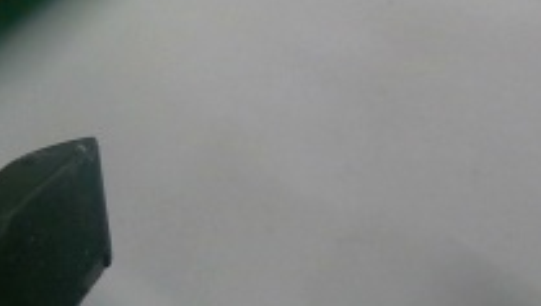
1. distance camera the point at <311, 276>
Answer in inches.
5.7 inches
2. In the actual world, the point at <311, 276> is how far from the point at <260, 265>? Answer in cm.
1.4 centimeters
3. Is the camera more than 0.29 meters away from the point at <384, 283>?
No
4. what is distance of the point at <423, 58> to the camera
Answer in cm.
16.7 centimeters
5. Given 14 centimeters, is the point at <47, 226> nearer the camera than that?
Yes
